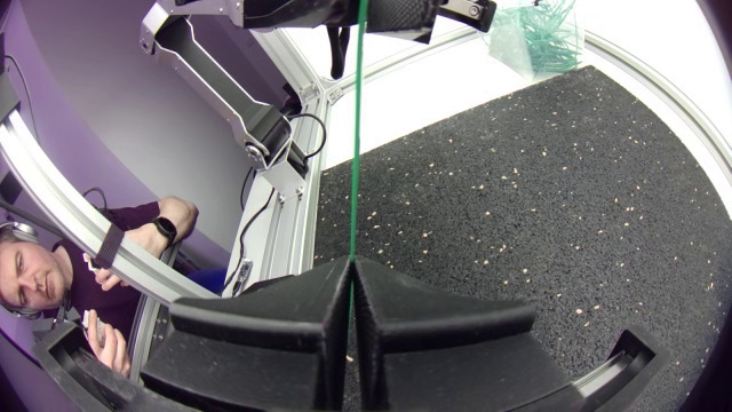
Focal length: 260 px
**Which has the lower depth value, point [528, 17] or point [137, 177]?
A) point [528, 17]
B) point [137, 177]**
A

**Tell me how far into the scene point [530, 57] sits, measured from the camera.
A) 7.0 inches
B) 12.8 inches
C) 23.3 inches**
B

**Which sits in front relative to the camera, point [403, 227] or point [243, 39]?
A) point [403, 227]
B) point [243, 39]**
A

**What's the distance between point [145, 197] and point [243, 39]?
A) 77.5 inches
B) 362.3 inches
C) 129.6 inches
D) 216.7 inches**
A

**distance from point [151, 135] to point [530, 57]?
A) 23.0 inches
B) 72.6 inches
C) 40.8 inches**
B

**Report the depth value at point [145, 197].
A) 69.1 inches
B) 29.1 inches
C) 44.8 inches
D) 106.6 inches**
C

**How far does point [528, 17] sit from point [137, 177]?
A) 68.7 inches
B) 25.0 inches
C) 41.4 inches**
A

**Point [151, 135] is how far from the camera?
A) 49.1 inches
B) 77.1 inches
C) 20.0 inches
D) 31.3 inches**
A

